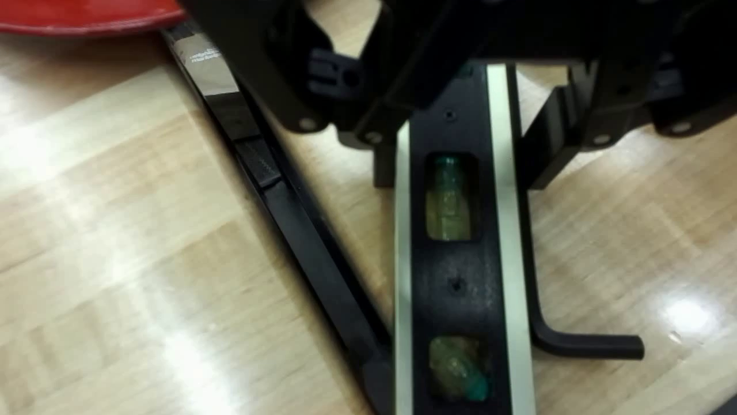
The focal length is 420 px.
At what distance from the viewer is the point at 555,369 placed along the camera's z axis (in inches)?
5.22

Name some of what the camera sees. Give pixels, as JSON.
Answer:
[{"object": "black level", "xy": [454, 260]}, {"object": "red plate", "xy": [86, 18]}, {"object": "counter", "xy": [114, 260]}]
